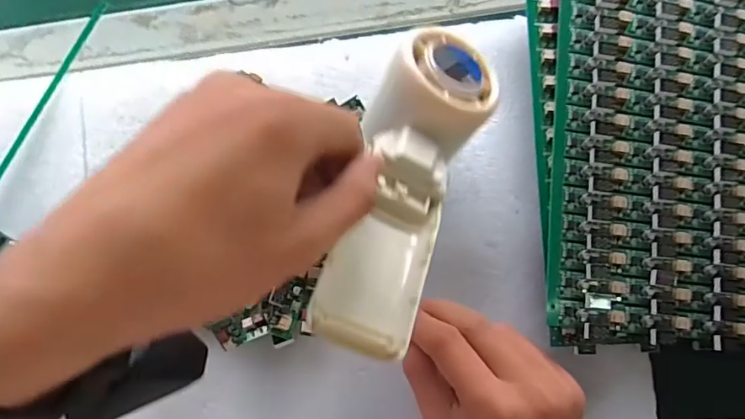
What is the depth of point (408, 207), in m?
0.21
